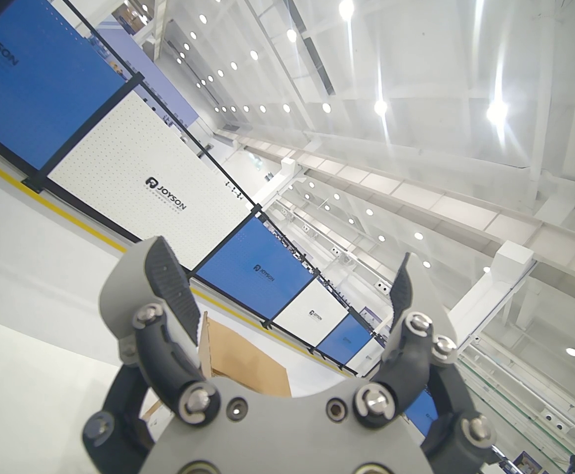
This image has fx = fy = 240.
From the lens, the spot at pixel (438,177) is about 8904 millimetres away.
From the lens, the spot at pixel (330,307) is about 4167 millimetres away.
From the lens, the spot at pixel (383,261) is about 11345 millimetres away.
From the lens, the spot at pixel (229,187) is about 2484 millimetres away.
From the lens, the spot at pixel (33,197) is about 1639 millimetres away.
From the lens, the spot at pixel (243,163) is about 13421 millimetres away.
